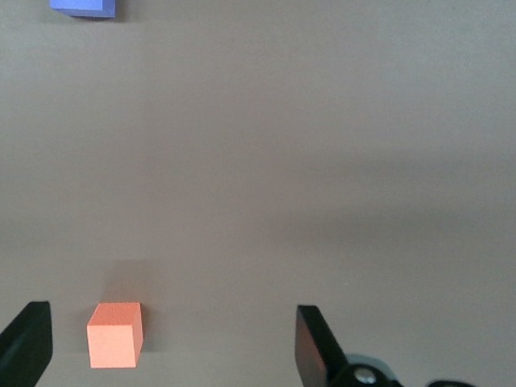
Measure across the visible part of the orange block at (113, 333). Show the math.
Actual size ≈ 8.2 cm
Edges: (113, 303), (115, 366)
Size in pixels = √((115 − 113)² + (366 − 303)²) = 63 px
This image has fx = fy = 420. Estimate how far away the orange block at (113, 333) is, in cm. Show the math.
Distance from the camera = focal length × actual size / size in pixels = 420 × 8.2 / 63 = 54.7 cm
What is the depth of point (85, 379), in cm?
62.4
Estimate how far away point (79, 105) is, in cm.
54.3
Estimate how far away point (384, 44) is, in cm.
52.4
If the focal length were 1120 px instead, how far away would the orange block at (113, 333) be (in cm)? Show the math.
Distance from the camera = focal length × actual size / size in pixels = 1120 × 8.2 / 63 = 145.8 cm
